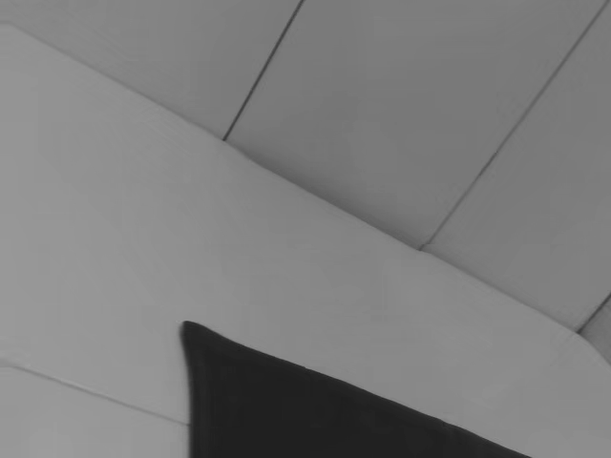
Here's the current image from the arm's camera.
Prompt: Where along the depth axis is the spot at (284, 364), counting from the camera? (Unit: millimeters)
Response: 430

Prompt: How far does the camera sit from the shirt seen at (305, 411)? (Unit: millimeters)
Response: 396

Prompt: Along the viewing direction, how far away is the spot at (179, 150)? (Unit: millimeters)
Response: 729

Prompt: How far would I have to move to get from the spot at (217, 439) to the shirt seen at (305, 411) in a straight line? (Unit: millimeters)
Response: 86

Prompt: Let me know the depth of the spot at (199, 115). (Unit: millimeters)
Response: 856

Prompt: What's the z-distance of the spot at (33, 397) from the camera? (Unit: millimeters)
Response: 285

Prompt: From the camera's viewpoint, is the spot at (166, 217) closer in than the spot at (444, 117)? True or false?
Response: True.

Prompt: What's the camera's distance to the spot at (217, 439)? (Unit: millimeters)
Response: 327

